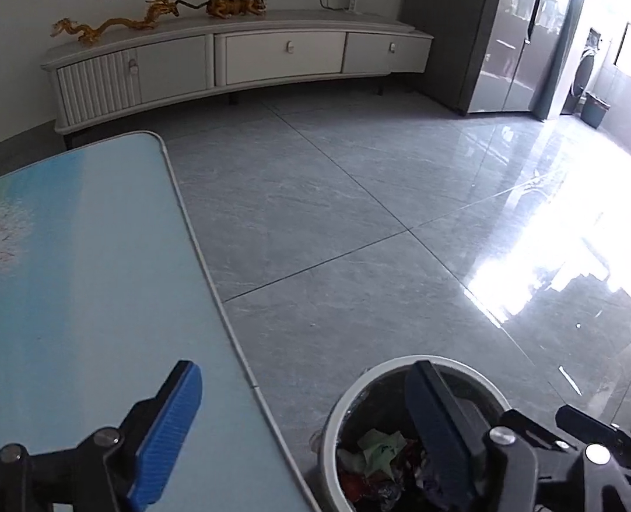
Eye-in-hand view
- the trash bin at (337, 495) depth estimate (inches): 11.4
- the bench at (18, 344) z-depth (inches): 6.4
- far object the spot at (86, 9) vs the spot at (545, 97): spot at (545, 97)
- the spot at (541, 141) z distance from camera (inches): 69.5
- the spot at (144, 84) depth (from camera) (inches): 42.7
